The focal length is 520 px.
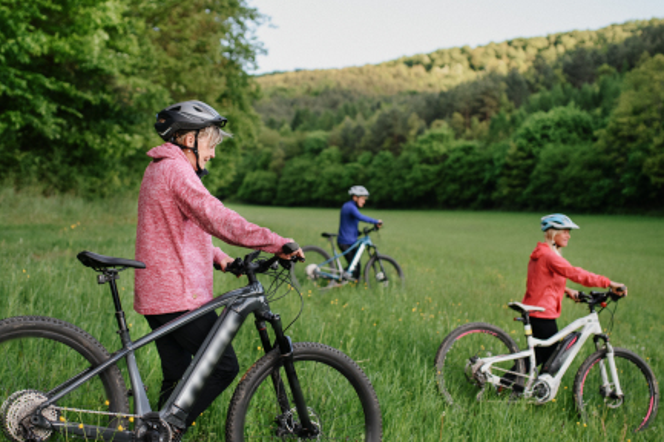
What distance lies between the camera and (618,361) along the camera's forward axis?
5.96m

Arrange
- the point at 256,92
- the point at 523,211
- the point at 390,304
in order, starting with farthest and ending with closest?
1. the point at 523,211
2. the point at 256,92
3. the point at 390,304

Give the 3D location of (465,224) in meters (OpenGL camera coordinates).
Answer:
(10.50, -0.37, -42.73)

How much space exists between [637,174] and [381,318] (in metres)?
54.1

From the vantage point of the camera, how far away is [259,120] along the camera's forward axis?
28.3 m

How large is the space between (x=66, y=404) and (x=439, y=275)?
11400 millimetres

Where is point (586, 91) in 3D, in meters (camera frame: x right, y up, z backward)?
(36.46, 18.55, -80.15)

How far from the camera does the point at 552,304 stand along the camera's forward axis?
5.12 m

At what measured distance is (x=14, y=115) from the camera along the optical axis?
14.8 m

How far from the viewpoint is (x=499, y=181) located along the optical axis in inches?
2735

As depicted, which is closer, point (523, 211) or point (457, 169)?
point (523, 211)

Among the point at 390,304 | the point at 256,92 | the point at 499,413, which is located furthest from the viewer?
the point at 256,92

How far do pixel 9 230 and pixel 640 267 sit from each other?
18359 millimetres

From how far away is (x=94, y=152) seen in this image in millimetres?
19633

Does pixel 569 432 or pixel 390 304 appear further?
pixel 390 304

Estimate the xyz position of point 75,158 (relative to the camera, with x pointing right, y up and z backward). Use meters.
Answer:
(-9.84, 2.39, -19.41)

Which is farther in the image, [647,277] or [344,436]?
[647,277]

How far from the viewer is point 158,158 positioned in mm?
2755

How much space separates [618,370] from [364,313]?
2756 millimetres

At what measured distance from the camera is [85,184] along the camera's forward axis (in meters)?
18.8

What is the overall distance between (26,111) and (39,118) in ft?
1.33

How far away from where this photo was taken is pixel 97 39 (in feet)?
50.5

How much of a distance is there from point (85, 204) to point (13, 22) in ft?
19.8
